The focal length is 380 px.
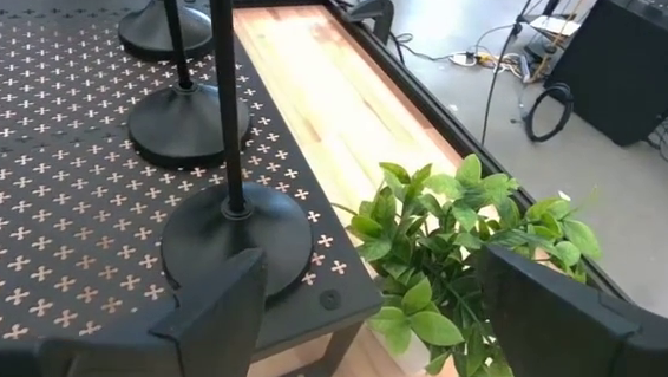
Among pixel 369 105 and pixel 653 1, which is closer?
pixel 369 105

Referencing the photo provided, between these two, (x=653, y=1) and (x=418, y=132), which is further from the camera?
(x=653, y=1)

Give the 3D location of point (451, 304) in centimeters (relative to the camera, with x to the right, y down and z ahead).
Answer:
(6.9, 6.8, 22.0)

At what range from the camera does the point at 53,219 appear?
0.180 m

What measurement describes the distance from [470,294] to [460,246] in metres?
0.029

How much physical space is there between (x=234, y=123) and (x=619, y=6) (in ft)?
8.342

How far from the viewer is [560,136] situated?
82.75 inches

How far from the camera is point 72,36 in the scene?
0.279m

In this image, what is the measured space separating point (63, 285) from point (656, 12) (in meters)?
2.710

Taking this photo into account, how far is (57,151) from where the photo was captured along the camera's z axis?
20.7 centimetres

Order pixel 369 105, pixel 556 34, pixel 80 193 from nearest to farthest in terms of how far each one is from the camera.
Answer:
pixel 80 193 → pixel 369 105 → pixel 556 34

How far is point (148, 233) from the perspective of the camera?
182mm

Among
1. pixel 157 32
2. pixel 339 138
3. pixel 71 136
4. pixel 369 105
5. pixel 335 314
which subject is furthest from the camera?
pixel 369 105

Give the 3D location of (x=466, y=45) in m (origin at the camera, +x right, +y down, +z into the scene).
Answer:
(0.954, -1.023, 2.725)

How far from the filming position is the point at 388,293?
0.228 meters

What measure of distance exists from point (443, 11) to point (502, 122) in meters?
1.427

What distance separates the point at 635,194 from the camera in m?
1.849

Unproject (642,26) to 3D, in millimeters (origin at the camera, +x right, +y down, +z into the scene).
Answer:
(1553, -813, 1884)

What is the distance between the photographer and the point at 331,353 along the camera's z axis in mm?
250

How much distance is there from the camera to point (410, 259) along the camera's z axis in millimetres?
231

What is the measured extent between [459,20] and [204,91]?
10.623 ft

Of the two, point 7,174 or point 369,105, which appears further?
point 369,105

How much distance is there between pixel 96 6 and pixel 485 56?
275.2 centimetres
